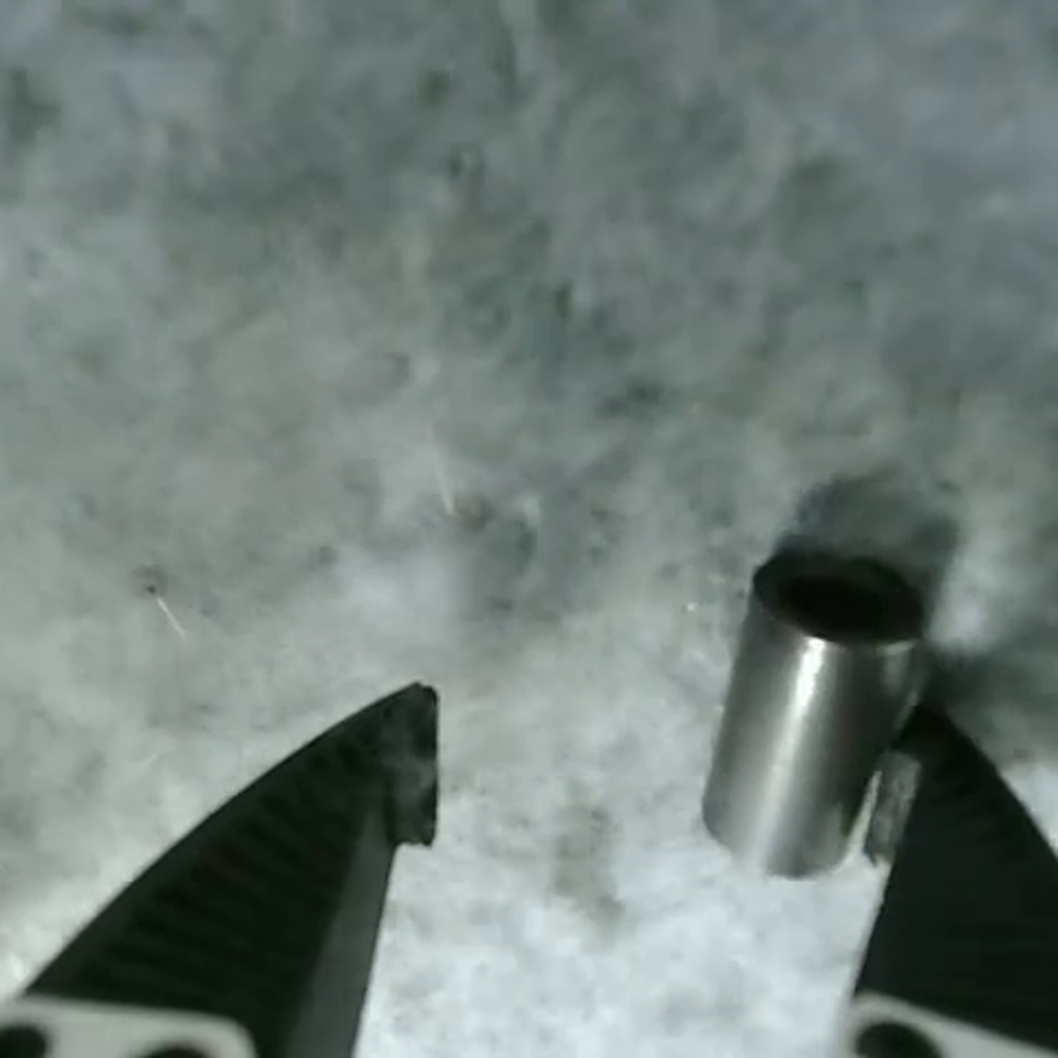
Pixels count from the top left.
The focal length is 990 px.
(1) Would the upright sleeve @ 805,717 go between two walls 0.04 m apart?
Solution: Yes.
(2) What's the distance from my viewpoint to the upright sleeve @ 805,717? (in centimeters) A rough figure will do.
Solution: The camera is 10 cm from the upright sleeve @ 805,717.
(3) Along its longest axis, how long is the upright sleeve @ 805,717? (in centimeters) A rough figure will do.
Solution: 4 cm.
